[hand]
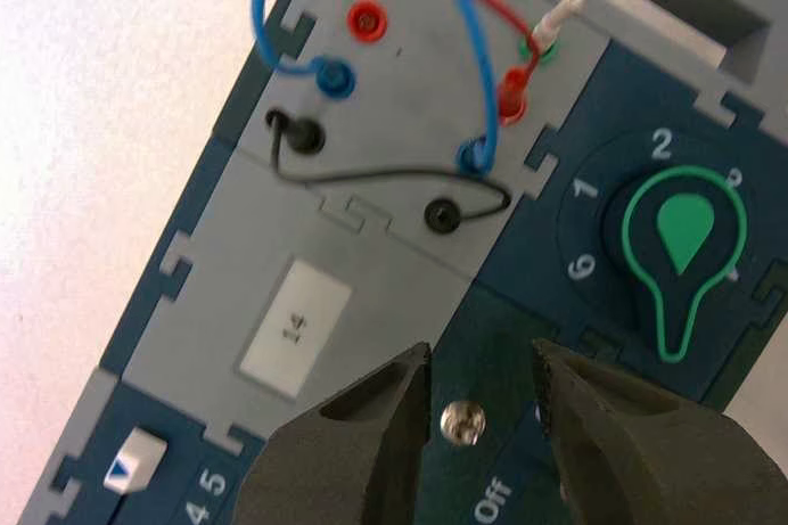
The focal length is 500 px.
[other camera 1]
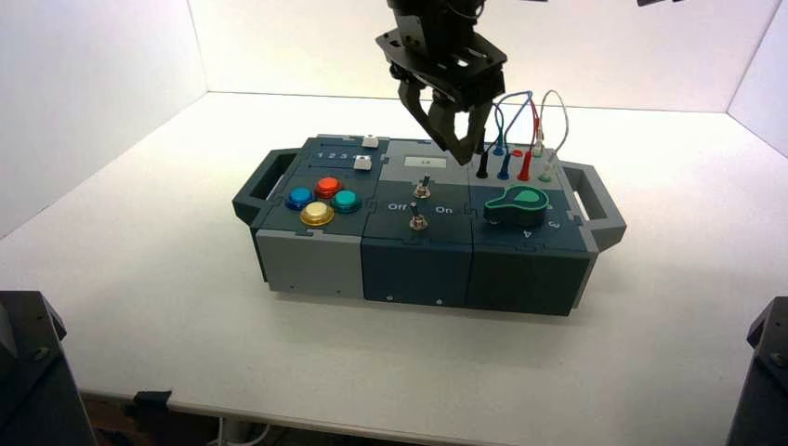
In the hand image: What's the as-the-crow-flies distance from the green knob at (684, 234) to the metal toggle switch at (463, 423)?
10.4 centimetres
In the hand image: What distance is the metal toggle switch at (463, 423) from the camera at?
19.0 centimetres
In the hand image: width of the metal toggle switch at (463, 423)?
1.8 centimetres
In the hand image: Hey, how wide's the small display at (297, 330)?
2.5 centimetres
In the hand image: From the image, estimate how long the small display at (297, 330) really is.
4.9 centimetres
